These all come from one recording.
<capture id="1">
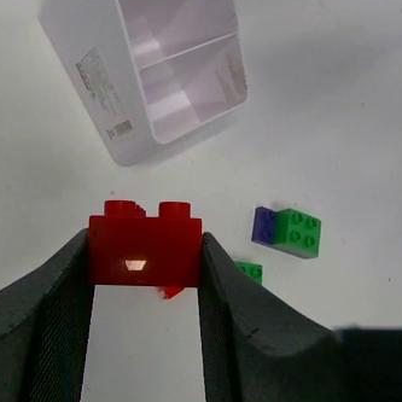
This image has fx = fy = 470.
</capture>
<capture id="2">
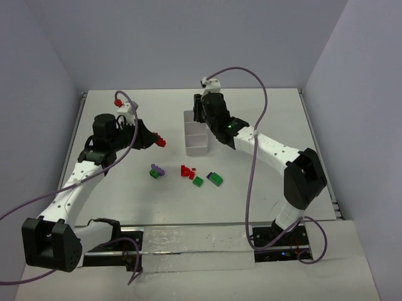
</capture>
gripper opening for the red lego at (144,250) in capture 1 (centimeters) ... 1.9
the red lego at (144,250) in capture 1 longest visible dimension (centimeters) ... 3.1
